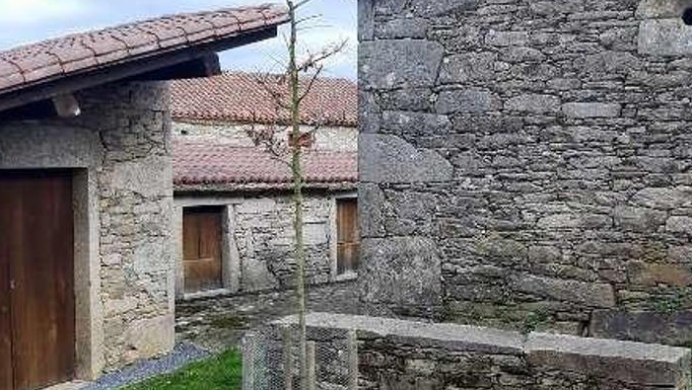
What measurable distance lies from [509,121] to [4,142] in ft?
12.4

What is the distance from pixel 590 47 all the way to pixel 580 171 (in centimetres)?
90

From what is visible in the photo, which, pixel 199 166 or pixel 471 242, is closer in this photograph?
pixel 471 242

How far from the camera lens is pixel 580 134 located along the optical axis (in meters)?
6.58

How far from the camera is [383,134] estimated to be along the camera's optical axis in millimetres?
7307

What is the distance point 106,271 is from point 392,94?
283 cm

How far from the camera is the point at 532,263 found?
269 inches

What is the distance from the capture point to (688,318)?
632cm

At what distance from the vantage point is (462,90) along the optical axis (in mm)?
7008

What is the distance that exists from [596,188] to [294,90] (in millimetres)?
2993

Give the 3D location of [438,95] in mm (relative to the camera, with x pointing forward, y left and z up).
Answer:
(7104, -727, 785)

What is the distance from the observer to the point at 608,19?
646cm

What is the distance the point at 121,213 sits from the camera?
25.7 ft

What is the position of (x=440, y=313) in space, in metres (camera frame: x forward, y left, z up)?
(7.17, -0.75, -0.94)

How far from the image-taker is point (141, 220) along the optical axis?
8041 millimetres

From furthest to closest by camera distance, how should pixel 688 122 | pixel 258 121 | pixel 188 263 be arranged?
pixel 258 121
pixel 188 263
pixel 688 122

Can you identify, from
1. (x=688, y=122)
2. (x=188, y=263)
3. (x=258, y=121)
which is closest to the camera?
(x=688, y=122)

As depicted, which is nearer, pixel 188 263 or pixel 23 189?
pixel 23 189

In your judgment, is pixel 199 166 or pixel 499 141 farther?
pixel 199 166

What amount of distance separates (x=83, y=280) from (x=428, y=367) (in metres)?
3.33

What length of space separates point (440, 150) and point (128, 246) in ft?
9.37

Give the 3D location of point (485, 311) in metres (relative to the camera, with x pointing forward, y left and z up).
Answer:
(7.00, -1.09, -0.91)

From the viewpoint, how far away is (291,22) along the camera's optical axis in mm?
4635
